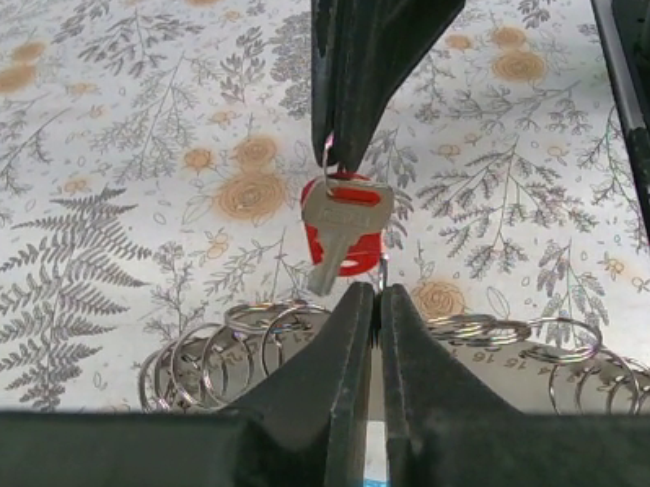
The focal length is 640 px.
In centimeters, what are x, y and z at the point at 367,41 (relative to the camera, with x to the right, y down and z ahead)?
(1.0, -4.9, 15.1)

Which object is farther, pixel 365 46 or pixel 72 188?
pixel 72 188

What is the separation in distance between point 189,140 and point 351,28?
311 millimetres

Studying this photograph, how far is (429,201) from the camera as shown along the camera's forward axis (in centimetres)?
37.6

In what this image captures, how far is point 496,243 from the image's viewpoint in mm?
348

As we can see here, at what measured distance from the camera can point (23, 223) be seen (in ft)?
1.36

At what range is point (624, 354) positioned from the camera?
0.29 metres

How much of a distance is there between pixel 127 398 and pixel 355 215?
19.9 centimetres

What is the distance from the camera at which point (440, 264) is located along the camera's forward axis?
34.4 cm

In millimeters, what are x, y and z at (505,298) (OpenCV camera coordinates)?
(94, 29, 323)

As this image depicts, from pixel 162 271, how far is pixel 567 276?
224mm

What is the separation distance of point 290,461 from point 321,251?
5.37 inches

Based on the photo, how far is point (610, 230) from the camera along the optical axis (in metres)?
0.34

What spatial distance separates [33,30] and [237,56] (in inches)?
8.19

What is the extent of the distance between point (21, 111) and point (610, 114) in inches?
16.89

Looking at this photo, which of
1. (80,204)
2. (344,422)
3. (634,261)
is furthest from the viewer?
(80,204)

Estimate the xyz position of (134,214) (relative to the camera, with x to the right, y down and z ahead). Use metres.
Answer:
(-0.117, -0.019, 0.405)

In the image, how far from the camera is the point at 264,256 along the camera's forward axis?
1.203 feet

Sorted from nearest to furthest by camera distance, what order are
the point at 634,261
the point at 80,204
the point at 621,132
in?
the point at 634,261, the point at 621,132, the point at 80,204

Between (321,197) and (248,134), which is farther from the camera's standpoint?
(248,134)

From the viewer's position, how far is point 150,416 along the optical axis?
1.42 inches

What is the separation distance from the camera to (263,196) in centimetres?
39.9
